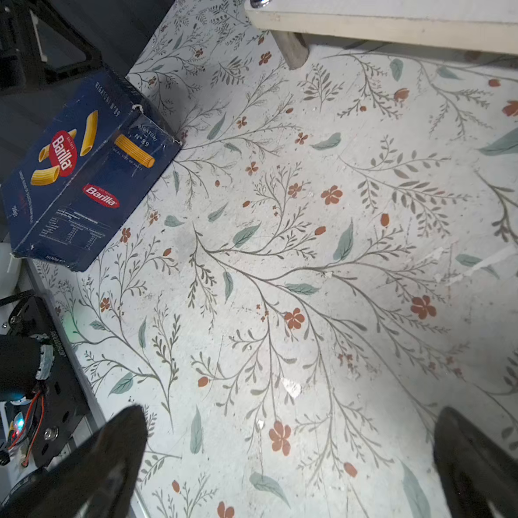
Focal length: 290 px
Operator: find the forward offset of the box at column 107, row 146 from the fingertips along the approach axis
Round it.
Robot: 25 cm more.
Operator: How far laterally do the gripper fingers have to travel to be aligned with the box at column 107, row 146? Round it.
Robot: About 19 cm left.
